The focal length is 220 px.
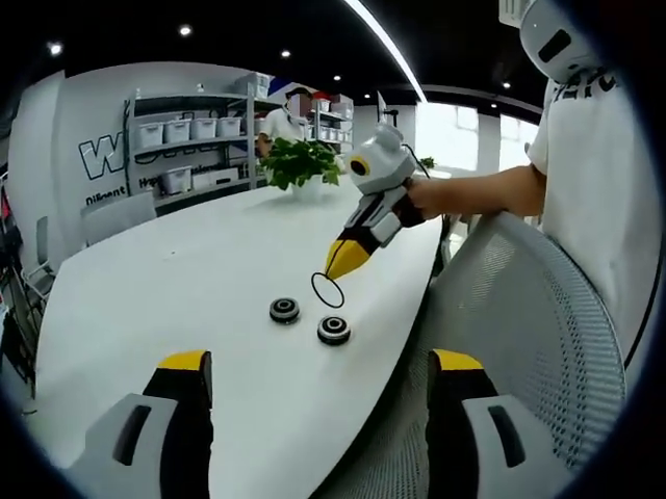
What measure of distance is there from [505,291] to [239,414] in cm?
31.4

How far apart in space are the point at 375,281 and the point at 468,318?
19.6 cm

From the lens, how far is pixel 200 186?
212.6 centimetres

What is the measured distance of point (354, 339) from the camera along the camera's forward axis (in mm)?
272

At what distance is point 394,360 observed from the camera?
0.238 metres

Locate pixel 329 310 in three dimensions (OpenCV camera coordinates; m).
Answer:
(0.000, 0.085, 0.327)

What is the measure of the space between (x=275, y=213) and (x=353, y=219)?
0.591m

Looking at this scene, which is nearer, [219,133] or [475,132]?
[219,133]

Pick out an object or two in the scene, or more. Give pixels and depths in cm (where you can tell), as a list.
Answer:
- rubber ring [313,290]
- mesh chair [520,301]
- potted plant [303,160]: 86.4 cm

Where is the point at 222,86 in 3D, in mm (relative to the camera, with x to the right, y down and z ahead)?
(-1528, -2388, 2174)

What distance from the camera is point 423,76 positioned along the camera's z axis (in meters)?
3.243

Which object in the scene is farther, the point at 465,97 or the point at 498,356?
the point at 465,97

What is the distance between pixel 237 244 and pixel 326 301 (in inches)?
12.82

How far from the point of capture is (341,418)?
17.2 centimetres

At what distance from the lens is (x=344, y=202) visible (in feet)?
3.220

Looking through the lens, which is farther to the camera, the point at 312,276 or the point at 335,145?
the point at 335,145

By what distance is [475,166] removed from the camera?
13.980ft

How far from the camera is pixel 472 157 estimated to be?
13.786 feet
